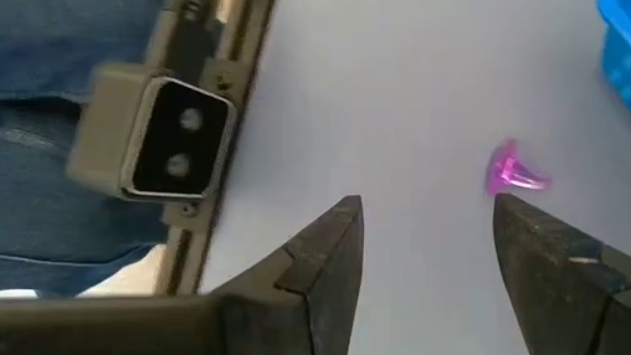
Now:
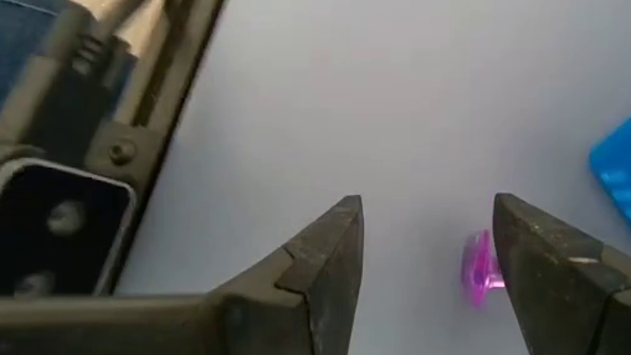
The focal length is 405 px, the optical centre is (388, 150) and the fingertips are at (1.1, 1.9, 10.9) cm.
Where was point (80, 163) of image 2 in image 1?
[196, 85]
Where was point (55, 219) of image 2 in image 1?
[185, 119]
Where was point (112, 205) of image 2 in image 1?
[219, 114]
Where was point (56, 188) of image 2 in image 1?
[184, 99]
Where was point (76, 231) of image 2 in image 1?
[198, 129]
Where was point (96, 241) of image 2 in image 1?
[211, 138]
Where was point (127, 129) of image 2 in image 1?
[225, 63]
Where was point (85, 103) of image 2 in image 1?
[195, 43]
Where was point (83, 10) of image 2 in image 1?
out of view
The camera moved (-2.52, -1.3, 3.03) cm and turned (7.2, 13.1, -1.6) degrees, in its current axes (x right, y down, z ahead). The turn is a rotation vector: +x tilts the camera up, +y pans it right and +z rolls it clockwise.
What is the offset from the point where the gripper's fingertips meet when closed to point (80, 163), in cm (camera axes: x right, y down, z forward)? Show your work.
Same point in image 1: (196, 85)
Lens distortion: small
Corrected for the turn = (196, 85) rotated by (-7.2, -13.1, 1.6) degrees = (72, 123)
Disparity in y = 123 - 163 = -40 px
Pixels from centre = 123 - 150 = -27 px
Depth = (focal length * move down - pixels from centre * move ahead) / disparity = (405 * (-1.3) - (-27) * 3.03) / (-40) = (-526.5 - (-81.81)) / (-40) = -444.69 / (-40) = 11.1 cm
Right of the camera: about -8.6 cm
Down from the camera: about 0.4 cm
From the fingertips = (right, down, depth) - fingertips = (-8.6, 0.4, 11.1) - (1.1, 1.9, 10.9) = (-9.7, -1.5, 0.2) cm
Between the fingers? no
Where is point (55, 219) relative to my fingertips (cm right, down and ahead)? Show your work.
Same point in image 1: (185, 119)
Lens distortion: small
Corrected for the turn = (185, 119) rotated by (-7.2, -13.1, 1.6) degrees = (53, 161)
Disparity in y = 161 - 219 = -58 px
Pixels from centre = 161 - 150 = 11 px
Depth = (focal length * move down - pixels from centre * move ahead) / disparity = (405 * (-1.3) - 11 * 3.03) / (-58) = (-526.5 - 33.33) / (-58) = -559.83 / (-58) = 9.7 cm
Right of the camera = (x - centre x) * depth / focal length = (55 - 388) * 9.7 / 405 = -8.0 cm
Down from the camera = (y - centre y) * depth / focal length = (219 - 150) * 9.7 / 405 = 1.7 cm
From the fingertips = (right, down, depth) - fingertips = (-8.0, 1.7, 9.7) - (1.1, 1.9, 10.9) = (-9.1, -0.2, -1.2) cm
Between the fingers? no
